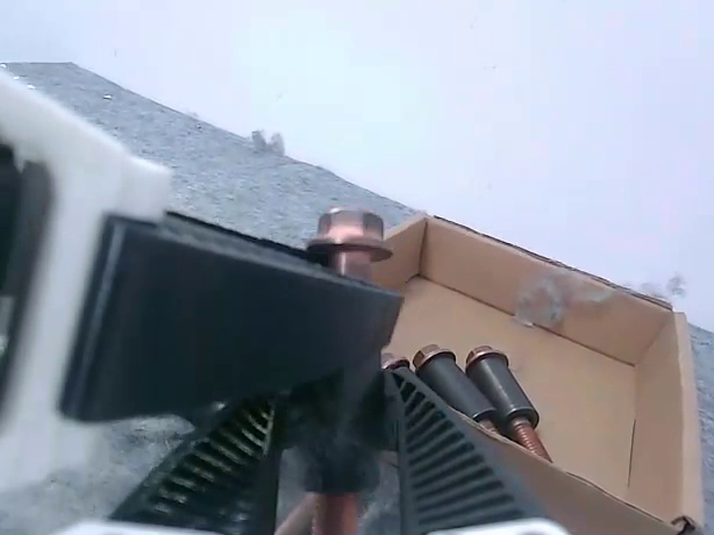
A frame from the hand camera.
> Find the depth of the spot at [575, 98]. [cm]
37.1 cm
> Tell me which of the spot at [634, 133] and the spot at [194, 40] sits nearer to the lens.
the spot at [634, 133]
> How far away from the viewer does the spot at [526, 390] sit? [cm]
25.0 cm
> which of the spot at [129, 426] and the spot at [637, 408] does the camera see from farther away
the spot at [637, 408]
